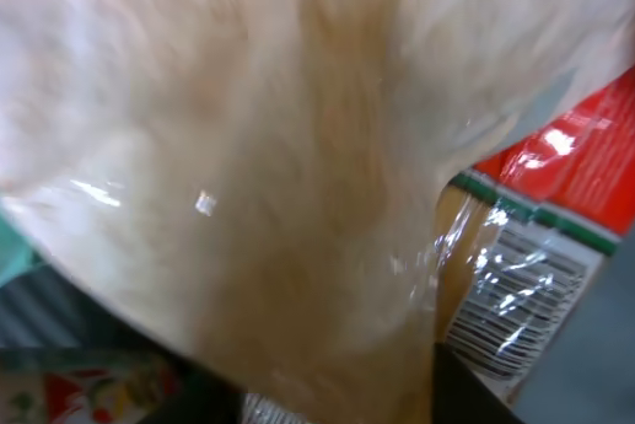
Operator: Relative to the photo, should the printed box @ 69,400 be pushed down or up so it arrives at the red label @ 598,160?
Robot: up
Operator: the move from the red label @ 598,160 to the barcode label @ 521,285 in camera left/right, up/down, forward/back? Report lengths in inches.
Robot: left: 0.6, down: 1.2 and forward: 0.3
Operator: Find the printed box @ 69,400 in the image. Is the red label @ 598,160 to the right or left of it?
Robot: right
